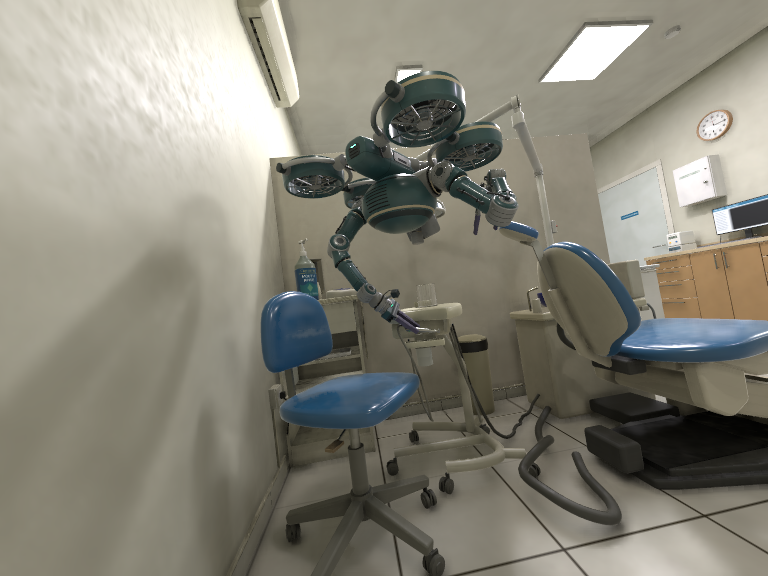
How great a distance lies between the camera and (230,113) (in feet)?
4.302

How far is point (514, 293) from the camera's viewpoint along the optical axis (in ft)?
6.789

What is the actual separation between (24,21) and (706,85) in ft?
17.539

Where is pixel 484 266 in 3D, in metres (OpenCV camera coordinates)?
(0.696, -0.149, 2.061)

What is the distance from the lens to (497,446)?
3.979 ft

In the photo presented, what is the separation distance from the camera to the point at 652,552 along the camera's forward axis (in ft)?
2.560

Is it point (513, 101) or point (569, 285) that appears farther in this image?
point (513, 101)

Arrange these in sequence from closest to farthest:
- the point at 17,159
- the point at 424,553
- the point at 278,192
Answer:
the point at 17,159 → the point at 424,553 → the point at 278,192

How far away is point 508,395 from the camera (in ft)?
6.579

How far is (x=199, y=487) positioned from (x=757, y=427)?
2.040 m

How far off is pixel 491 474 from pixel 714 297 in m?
3.515

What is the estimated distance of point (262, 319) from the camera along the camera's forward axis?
3.190 ft

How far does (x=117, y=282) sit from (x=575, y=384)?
1928mm

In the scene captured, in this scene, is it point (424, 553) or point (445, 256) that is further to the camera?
point (445, 256)

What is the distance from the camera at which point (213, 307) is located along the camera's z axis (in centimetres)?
91.9

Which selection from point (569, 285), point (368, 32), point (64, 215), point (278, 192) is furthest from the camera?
point (368, 32)

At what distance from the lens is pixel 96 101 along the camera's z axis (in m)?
0.560

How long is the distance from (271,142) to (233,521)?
2141 mm

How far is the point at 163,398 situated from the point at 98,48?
2.338 feet

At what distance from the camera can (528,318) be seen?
5.662 ft

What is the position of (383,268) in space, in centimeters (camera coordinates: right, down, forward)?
(-0.3, -13.0, 199.1)

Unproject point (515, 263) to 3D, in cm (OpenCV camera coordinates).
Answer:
(92.1, -17.2, 208.5)

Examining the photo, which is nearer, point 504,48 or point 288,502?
point 288,502
